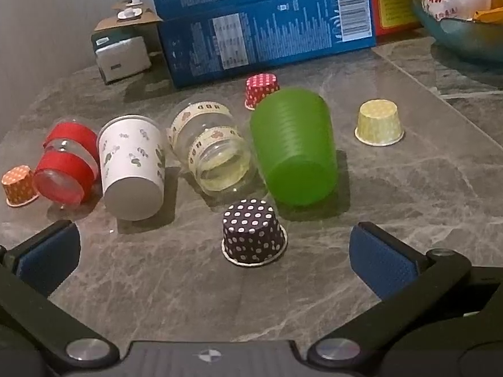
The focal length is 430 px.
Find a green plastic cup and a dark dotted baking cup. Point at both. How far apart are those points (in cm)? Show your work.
Green plastic cup: at (298, 151), depth ~ 31.7 cm
Dark dotted baking cup: at (254, 234), depth ~ 28.9 cm
Difference in the image plane ~ 6.6 cm
Depth difference = 31.7 - 28.9 = 2.8 cm
Distance = sqrt(difference in the image plane**2 + depth difference**2) = sqrt(6.6**2 + 2.8**2) = 7.2 cm
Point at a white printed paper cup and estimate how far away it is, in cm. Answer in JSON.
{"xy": [133, 166], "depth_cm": 35.4}
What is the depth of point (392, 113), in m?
0.379
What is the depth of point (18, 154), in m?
0.553
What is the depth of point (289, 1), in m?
0.570
